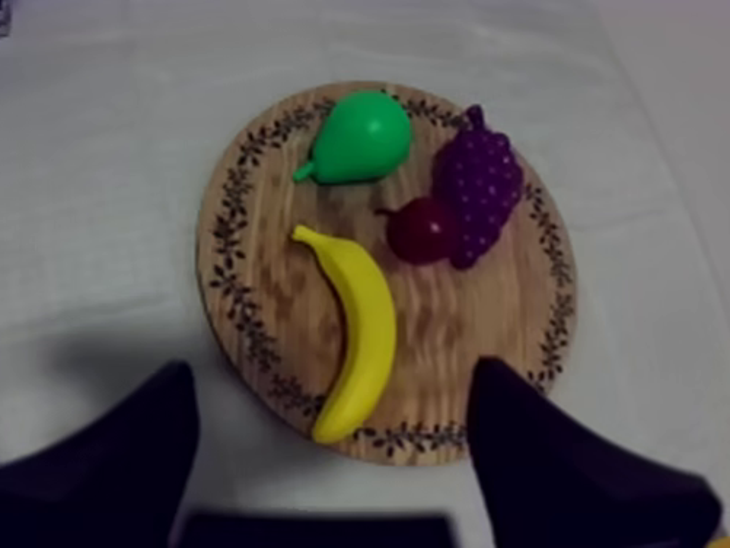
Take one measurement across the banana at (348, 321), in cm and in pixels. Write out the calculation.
Physical size ≈ 12.5 cm
Opposite edges: (341, 240), (359, 427)
Apparent size = √((359 - 341)² + (427 - 240)²) = 188 px
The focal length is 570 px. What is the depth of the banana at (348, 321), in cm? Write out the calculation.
Depth = focal length × physical size / apparent size = 570 × 12.5 / 188 = 37.9 cm
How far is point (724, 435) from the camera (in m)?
0.48
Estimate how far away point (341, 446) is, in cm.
35.5
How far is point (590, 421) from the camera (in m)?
0.43
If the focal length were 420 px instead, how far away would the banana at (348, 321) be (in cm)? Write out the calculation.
Depth = focal length × physical size / apparent size = 420 × 12.5 / 188 = 27.9 cm
